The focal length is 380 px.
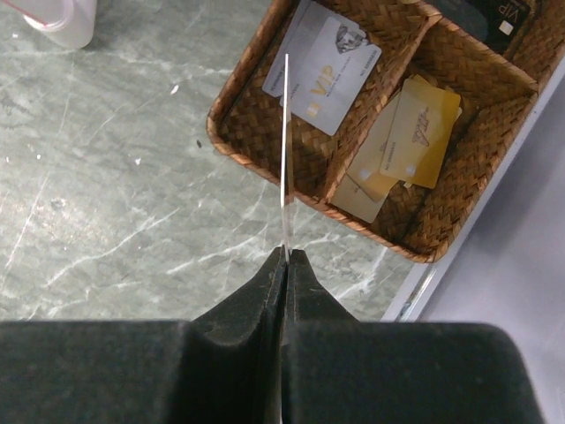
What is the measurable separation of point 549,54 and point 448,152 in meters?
0.10

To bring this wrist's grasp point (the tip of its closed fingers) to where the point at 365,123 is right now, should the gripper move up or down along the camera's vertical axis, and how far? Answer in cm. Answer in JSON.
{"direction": "up", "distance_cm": 8.1}

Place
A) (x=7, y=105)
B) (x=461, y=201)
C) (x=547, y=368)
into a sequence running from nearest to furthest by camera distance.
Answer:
(x=547, y=368)
(x=461, y=201)
(x=7, y=105)

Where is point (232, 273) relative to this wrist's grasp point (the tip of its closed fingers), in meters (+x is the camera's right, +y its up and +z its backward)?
(-0.046, -0.036, -0.193)

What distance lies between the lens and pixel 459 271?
376 millimetres

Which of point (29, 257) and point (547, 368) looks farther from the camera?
point (29, 257)

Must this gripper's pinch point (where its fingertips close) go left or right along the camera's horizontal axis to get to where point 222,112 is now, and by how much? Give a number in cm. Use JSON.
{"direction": "left", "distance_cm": 4.5}

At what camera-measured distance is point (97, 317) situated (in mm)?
341

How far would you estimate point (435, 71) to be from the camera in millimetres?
321

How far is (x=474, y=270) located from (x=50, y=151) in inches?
15.39

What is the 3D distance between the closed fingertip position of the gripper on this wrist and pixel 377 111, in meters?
0.15

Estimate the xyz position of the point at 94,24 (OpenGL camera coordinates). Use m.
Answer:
(-0.152, 0.152, -0.315)

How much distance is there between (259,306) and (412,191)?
28.2 centimetres

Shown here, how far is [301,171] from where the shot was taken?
0.33 meters

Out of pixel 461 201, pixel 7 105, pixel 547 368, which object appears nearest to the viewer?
pixel 547 368

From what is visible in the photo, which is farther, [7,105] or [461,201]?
[7,105]

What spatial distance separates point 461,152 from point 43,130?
351 millimetres

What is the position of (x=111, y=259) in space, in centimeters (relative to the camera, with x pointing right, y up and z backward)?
(-14.6, -4.0, -33.6)

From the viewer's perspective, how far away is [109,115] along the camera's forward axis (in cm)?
32.4

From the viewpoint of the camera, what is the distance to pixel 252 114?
1.069 ft

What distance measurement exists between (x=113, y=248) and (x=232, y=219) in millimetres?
104

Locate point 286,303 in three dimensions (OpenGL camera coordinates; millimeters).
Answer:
(1, -22, -94)

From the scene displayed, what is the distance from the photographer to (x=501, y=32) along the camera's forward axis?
326 millimetres

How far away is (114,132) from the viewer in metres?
0.33

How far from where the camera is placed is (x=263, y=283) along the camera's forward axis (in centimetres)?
10.6

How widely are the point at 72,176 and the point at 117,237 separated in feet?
0.20

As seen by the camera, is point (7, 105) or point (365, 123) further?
point (7, 105)
